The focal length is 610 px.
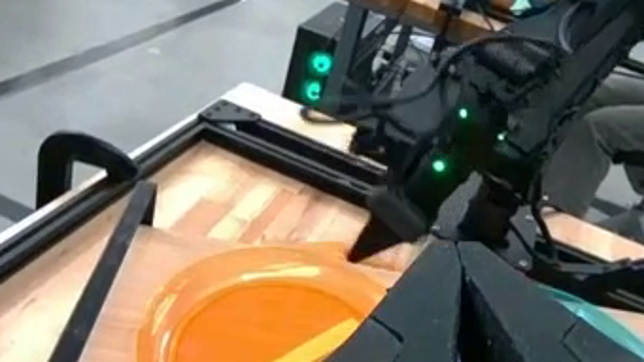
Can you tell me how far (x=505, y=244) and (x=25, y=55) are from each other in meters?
2.55

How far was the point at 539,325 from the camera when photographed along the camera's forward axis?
2.76 inches

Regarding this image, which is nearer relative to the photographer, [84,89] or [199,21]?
[84,89]

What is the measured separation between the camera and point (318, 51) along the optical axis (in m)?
2.37

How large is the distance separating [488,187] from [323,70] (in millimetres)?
1785

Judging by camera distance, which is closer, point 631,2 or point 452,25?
point 631,2

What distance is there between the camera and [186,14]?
3.48 metres

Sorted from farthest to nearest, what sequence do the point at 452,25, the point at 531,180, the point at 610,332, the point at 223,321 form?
the point at 452,25, the point at 531,180, the point at 610,332, the point at 223,321

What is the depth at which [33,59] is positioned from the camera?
106.94 inches

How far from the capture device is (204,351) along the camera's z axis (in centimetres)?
33.3

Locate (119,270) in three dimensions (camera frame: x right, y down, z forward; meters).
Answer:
(-0.114, 0.051, 0.370)

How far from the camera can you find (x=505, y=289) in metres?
0.08

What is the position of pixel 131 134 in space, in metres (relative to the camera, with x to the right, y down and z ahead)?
(-0.709, -0.177, 2.420)

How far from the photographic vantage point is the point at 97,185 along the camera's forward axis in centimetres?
64.8

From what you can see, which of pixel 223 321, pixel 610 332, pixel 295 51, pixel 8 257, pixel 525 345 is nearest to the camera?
pixel 525 345

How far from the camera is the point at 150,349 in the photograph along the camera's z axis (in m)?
0.33

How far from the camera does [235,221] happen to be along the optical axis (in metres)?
0.68

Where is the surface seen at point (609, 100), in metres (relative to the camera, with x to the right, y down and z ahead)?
(0.990, -0.277, 1.993)

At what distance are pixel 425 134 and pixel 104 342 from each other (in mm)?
298

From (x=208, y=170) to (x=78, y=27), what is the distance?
2.61 m

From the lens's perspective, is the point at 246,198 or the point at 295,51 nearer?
the point at 246,198

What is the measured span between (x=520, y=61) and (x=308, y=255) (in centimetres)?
25.5

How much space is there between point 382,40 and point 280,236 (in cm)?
195.1
